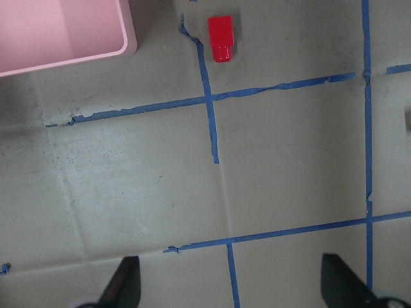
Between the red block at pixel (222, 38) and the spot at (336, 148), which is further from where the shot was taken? The spot at (336, 148), by depth.
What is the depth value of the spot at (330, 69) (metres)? Maybe 0.442 metres.
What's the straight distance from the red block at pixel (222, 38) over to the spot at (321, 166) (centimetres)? Somewhere around 25.1 centimetres.
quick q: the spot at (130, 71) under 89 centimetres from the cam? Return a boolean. True
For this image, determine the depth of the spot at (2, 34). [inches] The spot at (2, 34) sits about 16.6 inches away.
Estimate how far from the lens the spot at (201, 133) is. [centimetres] The camera is 46.1 centimetres from the spot at (201, 133).
